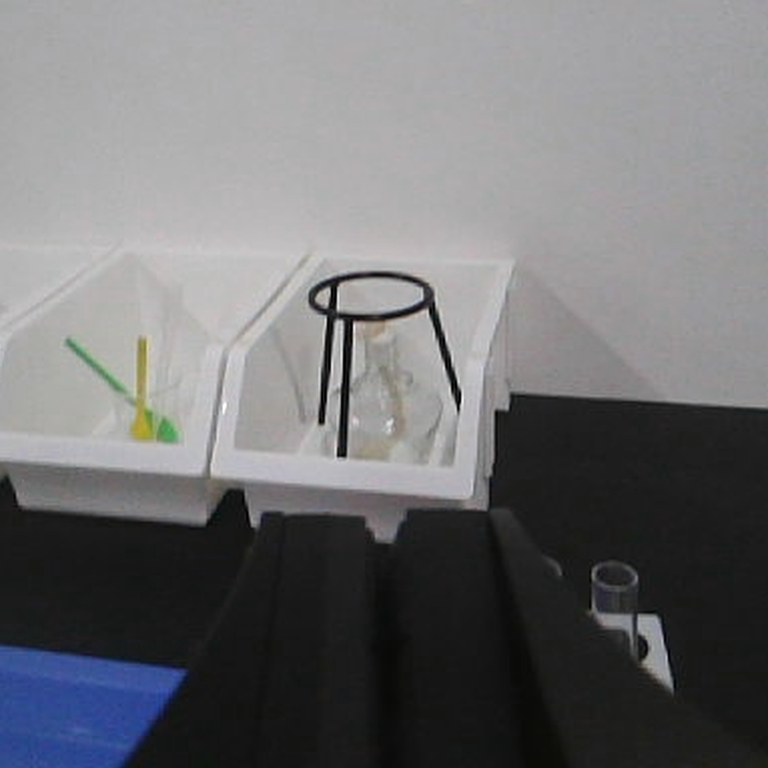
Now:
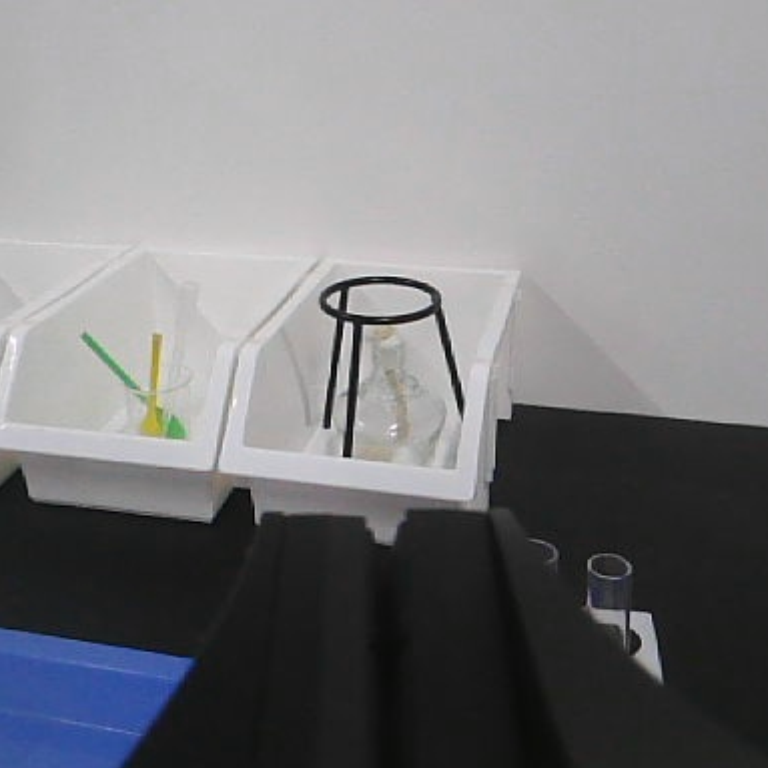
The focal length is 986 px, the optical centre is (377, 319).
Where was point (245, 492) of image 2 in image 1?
[239, 494]
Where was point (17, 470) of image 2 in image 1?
[4, 479]
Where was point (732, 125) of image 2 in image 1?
[727, 104]
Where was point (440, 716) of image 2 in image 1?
on the gripper
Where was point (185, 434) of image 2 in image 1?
[176, 436]
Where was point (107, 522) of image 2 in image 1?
[98, 530]
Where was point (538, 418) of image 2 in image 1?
[537, 407]
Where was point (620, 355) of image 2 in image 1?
[618, 343]
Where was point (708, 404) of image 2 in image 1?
[709, 389]
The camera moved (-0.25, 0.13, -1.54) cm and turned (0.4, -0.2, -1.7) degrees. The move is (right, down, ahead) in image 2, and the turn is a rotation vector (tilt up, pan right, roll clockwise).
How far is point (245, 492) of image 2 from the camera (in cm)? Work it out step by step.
Same point in image 1: (239, 494)
Lens distortion: small
Corrected for the turn = (239, 494) rotated by (-0.4, 0.2, 1.7) degrees = (237, 497)
Disparity in x = 237 - 245 = -8 px, too small to triangulate
Depth ≈ 67.0 cm
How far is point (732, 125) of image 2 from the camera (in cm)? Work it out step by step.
Same point in image 1: (727, 104)
Lens distortion: small
Corrected for the turn = (727, 104) rotated by (-0.4, 0.2, 1.7) degrees = (736, 121)
Disparity in x = 736 - 732 = 4 px, too small to triangulate
Depth ≈ 68.1 cm
